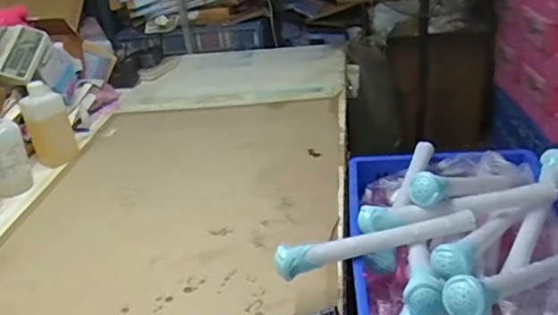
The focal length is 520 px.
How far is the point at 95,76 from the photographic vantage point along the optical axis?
1665 millimetres

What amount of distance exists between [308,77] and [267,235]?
771mm

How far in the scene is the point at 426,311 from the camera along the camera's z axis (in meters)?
0.686

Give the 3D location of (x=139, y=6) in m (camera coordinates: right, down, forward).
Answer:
(-0.511, -0.554, 1.917)

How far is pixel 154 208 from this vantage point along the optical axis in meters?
1.109

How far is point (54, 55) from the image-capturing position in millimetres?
1561

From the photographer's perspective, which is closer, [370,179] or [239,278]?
[239,278]

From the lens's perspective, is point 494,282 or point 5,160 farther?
point 5,160

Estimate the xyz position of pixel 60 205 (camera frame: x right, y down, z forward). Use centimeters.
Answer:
(-50.8, 11.1, 121.3)

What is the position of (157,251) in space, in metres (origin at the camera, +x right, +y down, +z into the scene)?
(-0.235, 0.183, 1.012)

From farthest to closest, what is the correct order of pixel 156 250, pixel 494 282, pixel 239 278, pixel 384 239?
1. pixel 156 250
2. pixel 239 278
3. pixel 384 239
4. pixel 494 282

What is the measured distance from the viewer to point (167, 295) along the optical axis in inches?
35.68

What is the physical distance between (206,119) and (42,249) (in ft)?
1.904

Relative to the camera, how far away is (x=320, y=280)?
2.807ft

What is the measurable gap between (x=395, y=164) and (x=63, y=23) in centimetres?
112.6

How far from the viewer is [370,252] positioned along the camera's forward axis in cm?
79.7

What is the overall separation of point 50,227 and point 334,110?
796 millimetres

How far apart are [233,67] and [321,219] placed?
2.781 ft

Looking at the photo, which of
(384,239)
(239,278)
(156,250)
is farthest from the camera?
(156,250)

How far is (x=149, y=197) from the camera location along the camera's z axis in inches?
45.01

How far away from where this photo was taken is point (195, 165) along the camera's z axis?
4.120ft

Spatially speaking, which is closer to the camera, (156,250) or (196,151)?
(156,250)

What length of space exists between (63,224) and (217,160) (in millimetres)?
380
